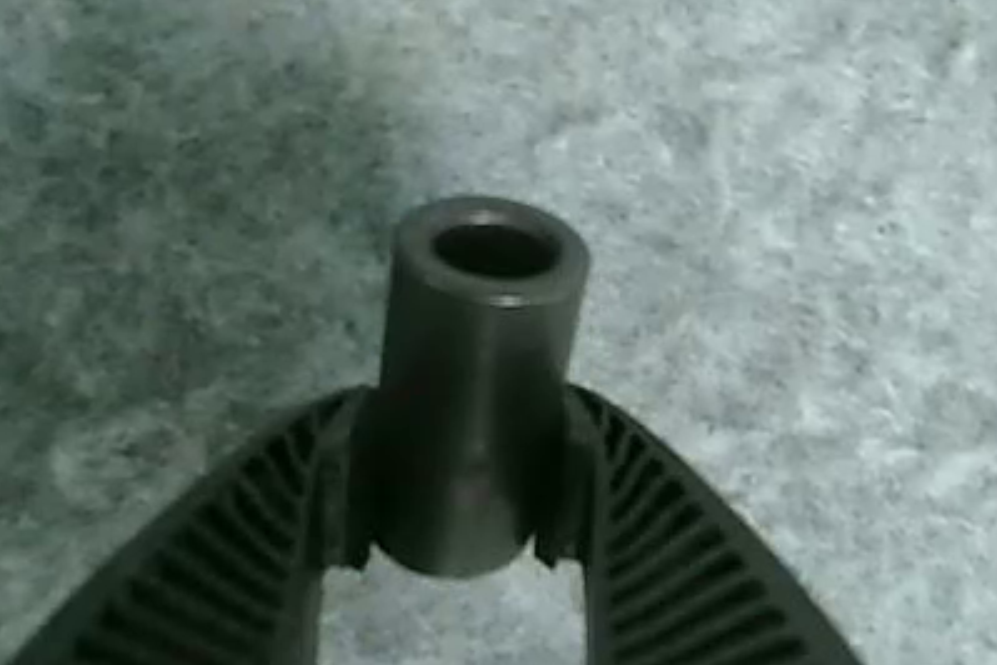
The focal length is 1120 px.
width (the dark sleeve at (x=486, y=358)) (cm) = 2
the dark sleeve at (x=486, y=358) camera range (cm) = 11
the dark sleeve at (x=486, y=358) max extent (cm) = 4
